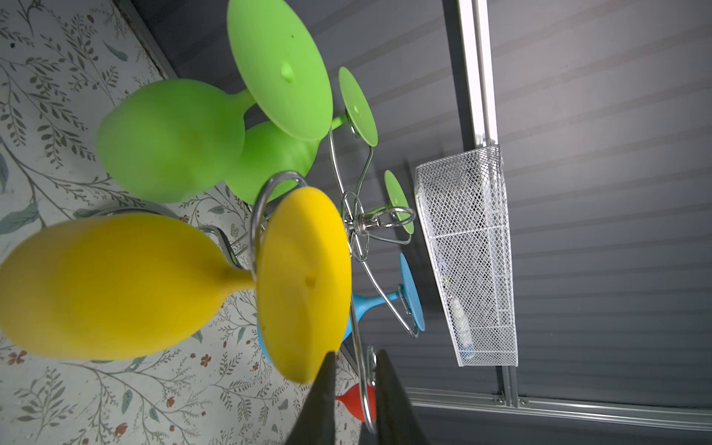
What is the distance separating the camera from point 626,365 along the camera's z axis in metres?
0.57

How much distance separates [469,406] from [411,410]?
0.93 metres

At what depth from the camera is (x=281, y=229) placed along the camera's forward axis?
0.300ft

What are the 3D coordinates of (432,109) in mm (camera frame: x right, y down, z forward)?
(119, -164, 386)

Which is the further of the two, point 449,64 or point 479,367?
point 479,367

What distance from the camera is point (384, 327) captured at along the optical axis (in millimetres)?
721

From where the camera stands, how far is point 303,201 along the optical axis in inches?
4.12

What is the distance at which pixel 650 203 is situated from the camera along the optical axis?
0.38 metres

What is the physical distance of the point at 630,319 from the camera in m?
0.50

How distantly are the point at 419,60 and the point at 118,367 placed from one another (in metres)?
0.54

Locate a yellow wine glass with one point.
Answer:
[115,284]

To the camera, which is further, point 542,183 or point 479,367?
point 479,367

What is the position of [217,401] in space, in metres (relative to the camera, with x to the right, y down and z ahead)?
(-0.222, 0.267, 0.399)

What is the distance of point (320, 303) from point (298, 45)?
0.469 ft

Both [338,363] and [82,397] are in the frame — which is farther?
[338,363]

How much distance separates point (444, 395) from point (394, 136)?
32.03 inches

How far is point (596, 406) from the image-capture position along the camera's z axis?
669 mm

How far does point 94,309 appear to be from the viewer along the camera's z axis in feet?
0.36
